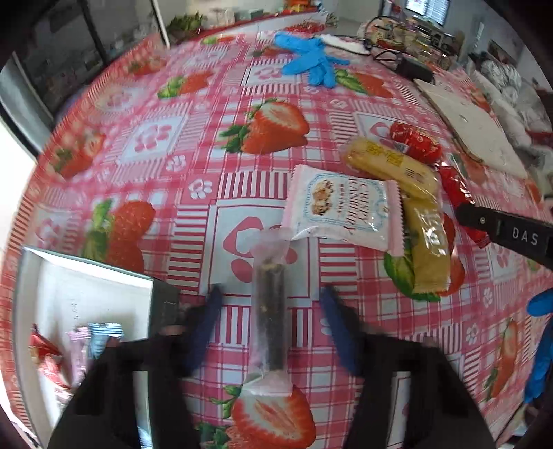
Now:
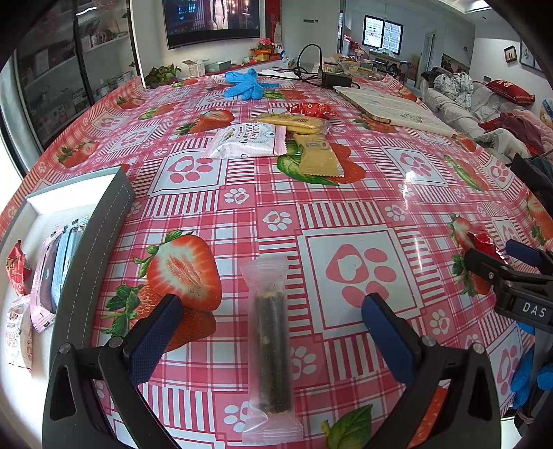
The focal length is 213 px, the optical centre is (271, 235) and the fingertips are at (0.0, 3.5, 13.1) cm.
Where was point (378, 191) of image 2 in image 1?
[468, 305]
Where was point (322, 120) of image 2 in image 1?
[434, 174]
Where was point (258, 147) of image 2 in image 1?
[370, 239]
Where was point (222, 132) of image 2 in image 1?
[306, 178]
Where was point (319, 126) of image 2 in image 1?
[434, 191]
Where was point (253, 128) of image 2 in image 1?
[360, 191]
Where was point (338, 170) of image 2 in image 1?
[447, 279]
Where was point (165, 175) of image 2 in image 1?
[223, 261]
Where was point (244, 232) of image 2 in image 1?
[343, 378]
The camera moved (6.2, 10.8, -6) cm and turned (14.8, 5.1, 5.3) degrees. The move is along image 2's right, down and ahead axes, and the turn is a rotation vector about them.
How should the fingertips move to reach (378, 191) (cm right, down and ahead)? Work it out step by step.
Match in image 1: (468, 305)
Lens distortion: too large to triangulate
Depth by eye ≈ 16.6 cm
Right of the camera ≈ 9.4 cm
Down from the camera ≈ -3.9 cm
Offset = (right, down, depth) - fingertips = (9.4, -3.9, 16.6) - (0.0, 3.5, 13.1) = (9.4, -7.4, 3.5) cm
Between the fingers? no
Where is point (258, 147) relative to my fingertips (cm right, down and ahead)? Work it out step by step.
Match in image 1: (370, 239)
Lens distortion: small
Without the rotation = (370, 239) rotated by (-14.8, -5.1, -5.3) degrees = (353, 286)
Disparity in y = 286 - 147 = 139 px
Pixels from centre = 286 - 235 = 51 px
Depth = (focal length × move down - pixels from centre × move ahead) / disparity = (213 × 10.8 - 51 × (-6)) / 139 = (2300.4 - (-306)) / 139 = 2606.4 / 139 = 18.8 cm
Right of the camera ≈ -1.2 cm
Down from the camera ≈ -8.4 cm
Offset = (right, down, depth) - fingertips = (-1.2, -8.4, 18.8) - (0.0, 3.5, 13.1) = (-1.2, -11.9, 5.7) cm
Between the fingers? no
